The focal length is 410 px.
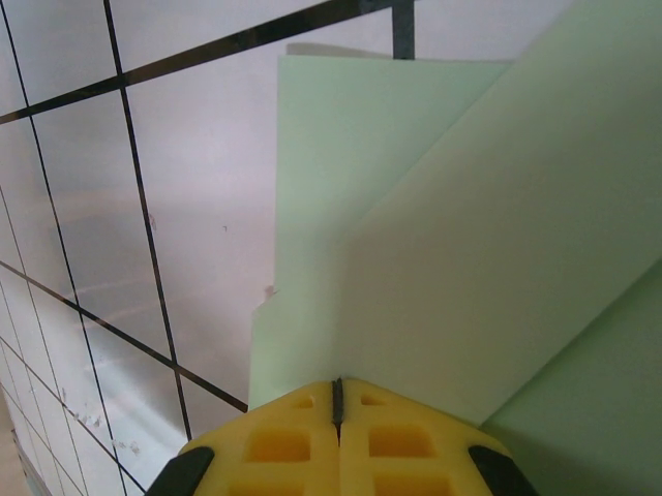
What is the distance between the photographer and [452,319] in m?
0.071

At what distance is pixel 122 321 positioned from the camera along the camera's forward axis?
0.582ft

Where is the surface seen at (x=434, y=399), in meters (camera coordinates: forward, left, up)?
(0.078, -0.020, -0.028)

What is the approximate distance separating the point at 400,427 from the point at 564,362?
0.093 feet

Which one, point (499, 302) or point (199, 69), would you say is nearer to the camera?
point (499, 302)

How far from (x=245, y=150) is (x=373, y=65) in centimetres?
3.9

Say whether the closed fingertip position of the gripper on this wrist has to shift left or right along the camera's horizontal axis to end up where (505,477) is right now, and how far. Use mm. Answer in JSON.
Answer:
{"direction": "right", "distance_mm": 22}

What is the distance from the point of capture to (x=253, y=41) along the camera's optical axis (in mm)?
85

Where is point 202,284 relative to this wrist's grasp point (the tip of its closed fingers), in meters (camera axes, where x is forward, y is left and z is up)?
(0.031, 0.041, 0.025)

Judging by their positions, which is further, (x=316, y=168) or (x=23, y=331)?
(x=23, y=331)

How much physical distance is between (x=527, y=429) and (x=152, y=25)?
0.126 m

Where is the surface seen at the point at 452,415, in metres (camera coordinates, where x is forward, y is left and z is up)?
(0.076, -0.023, -0.031)

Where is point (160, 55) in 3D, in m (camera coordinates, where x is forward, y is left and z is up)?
(0.108, 0.045, 0.053)

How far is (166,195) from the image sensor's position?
0.125m

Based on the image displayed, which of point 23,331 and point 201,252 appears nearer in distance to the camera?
point 201,252

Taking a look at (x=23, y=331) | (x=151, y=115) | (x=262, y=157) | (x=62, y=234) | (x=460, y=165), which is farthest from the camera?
(x=23, y=331)

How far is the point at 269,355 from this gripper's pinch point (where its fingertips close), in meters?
0.026

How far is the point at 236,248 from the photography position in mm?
107

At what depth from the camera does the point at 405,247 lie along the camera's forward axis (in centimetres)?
7.3

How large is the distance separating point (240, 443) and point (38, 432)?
482 mm

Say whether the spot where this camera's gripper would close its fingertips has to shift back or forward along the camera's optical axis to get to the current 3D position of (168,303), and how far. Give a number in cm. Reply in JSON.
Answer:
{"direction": "forward", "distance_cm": 5.0}

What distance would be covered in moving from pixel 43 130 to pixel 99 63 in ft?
0.242

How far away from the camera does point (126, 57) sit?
11.9cm

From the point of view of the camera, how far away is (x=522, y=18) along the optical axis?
53 millimetres

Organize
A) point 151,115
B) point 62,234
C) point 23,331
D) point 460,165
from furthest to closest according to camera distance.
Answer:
point 23,331, point 62,234, point 151,115, point 460,165

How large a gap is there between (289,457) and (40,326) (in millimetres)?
297

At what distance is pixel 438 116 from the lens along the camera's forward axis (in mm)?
63
